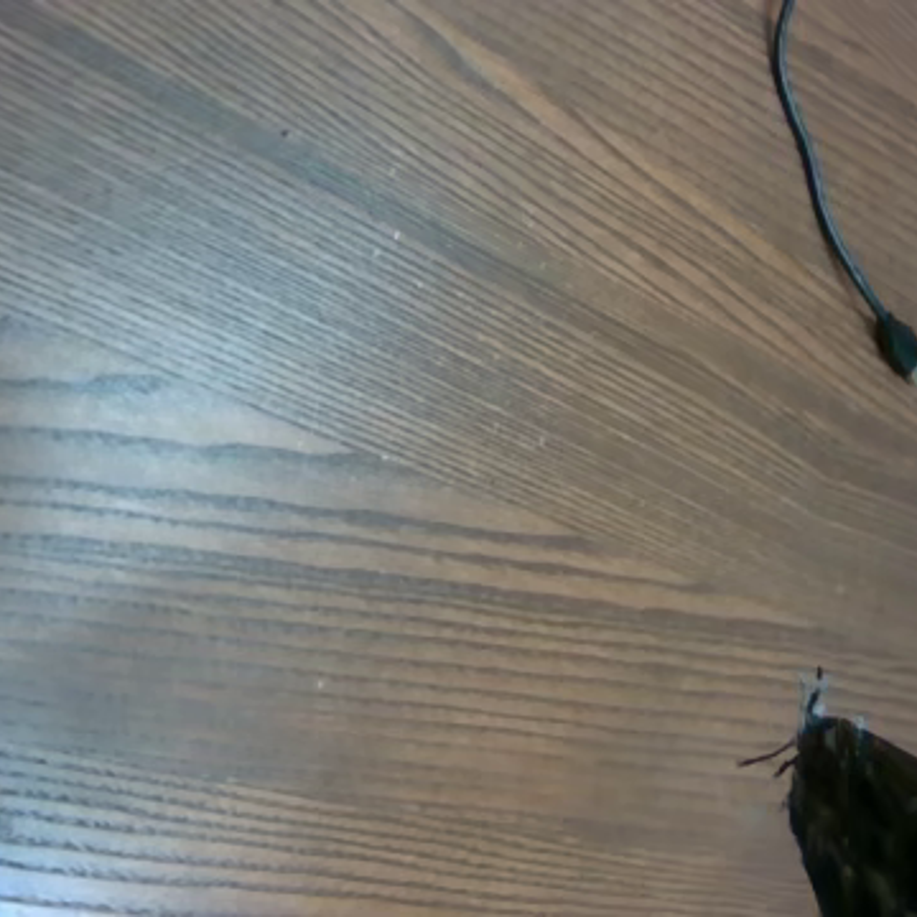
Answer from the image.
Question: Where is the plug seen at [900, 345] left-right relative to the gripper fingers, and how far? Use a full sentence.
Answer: The left/right gap between the gripper fingers and the plug seen at [900, 345] measures 10in right.

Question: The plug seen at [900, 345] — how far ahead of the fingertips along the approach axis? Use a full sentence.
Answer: Along where the gripper points, the separation between its tips and the plug seen at [900, 345] is 13in.

